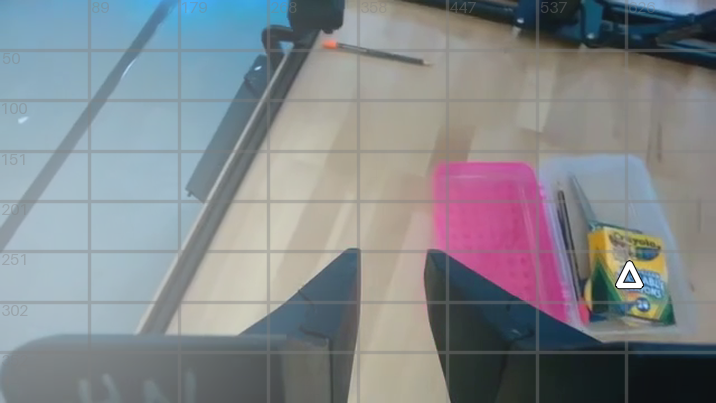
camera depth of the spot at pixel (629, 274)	396 millimetres
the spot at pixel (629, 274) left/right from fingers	right: 285 millimetres
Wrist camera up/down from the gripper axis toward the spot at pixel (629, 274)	down
